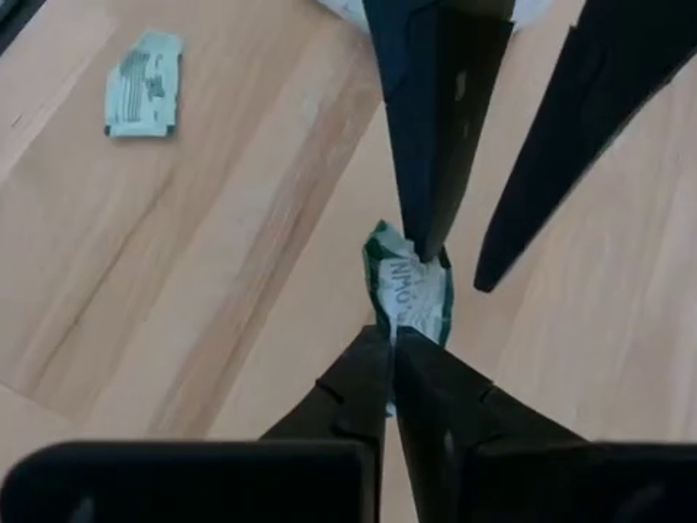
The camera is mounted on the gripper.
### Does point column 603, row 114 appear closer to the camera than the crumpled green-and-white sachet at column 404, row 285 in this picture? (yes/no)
yes

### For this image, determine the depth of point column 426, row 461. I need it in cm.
7.8

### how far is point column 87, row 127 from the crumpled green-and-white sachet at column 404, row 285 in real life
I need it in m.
0.190

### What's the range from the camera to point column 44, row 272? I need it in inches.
7.8

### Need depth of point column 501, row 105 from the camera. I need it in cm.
22.4

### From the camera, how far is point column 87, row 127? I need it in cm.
21.9

